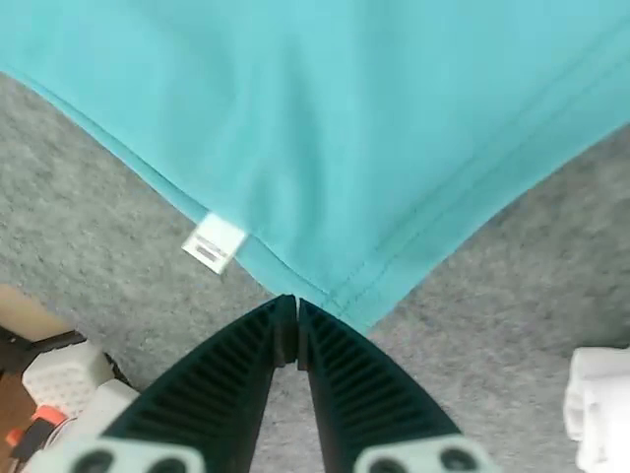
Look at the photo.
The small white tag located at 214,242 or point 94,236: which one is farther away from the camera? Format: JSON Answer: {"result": "point 94,236"}
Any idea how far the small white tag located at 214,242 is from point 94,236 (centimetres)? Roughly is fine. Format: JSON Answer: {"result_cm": 6}
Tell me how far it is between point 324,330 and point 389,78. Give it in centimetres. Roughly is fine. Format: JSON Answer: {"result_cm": 7}
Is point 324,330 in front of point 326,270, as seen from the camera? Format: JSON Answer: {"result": true}
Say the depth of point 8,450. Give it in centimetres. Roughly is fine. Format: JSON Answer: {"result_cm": 28}
